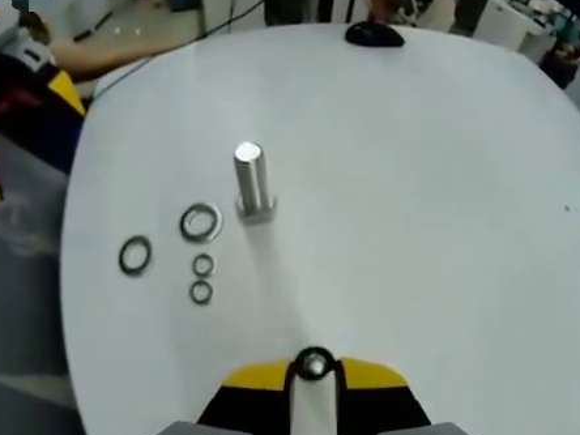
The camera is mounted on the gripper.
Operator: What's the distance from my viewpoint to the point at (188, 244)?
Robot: About 209 millimeters
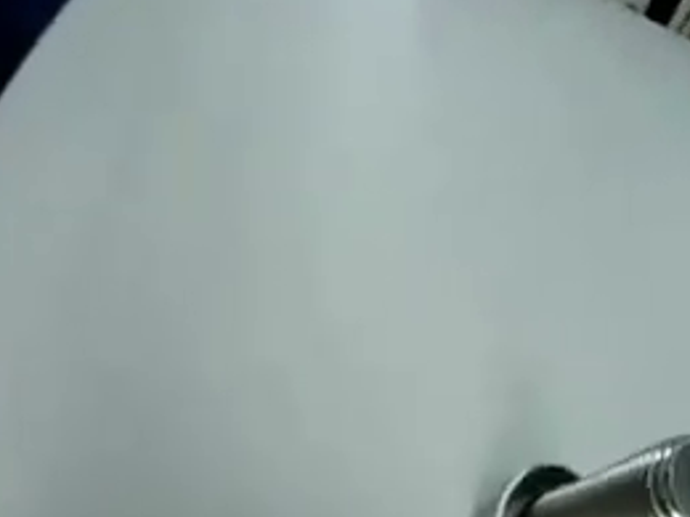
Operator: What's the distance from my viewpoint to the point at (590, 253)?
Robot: About 200 millimeters
